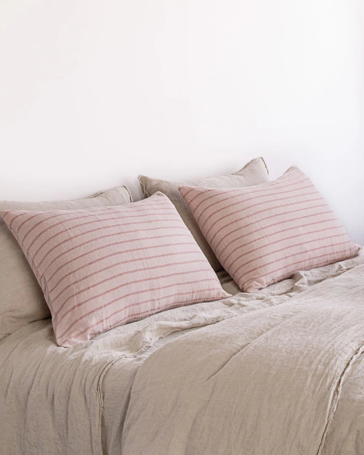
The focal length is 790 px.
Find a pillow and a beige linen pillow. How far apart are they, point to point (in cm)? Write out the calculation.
Pillow: pixel (270, 229), depth ≈ 291.0 cm
Beige linen pillow: pixel (218, 181), depth ≈ 321.4 cm
Difference across the image ≈ 26.3 cm
Depth difference = 321.4 - 291.0 = 30.4 cm
Total distance = sqrt(difference across the image^2 + depth difference^2) = sqrt(26.3^2 + 30.4^2) = 40.2 cm
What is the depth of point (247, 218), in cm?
291.0
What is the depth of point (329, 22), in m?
4.040
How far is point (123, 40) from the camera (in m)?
3.128
